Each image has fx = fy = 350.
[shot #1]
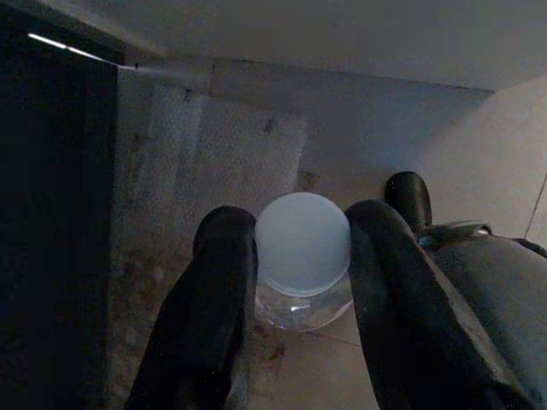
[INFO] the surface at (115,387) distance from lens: 857 mm.
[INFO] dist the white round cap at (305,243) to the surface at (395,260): 28 mm.
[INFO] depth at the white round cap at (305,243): 96 mm.
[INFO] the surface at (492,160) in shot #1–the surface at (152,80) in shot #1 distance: 630 mm.
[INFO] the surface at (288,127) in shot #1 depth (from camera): 629 mm.
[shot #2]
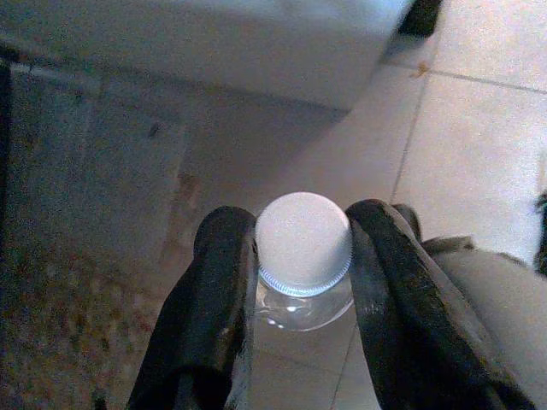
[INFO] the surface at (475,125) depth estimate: 594 mm.
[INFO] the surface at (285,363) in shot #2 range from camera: 664 mm.
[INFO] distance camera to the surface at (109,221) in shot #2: 708 mm.
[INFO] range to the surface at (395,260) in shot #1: 73 mm.
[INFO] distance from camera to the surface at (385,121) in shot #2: 617 mm.
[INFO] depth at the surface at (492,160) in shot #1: 571 mm.
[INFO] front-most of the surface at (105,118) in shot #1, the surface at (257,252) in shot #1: The surface at (257,252) in shot #1.
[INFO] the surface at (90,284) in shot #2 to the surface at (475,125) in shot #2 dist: 816 mm.
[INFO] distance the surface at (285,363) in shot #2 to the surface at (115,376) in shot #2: 396 mm.
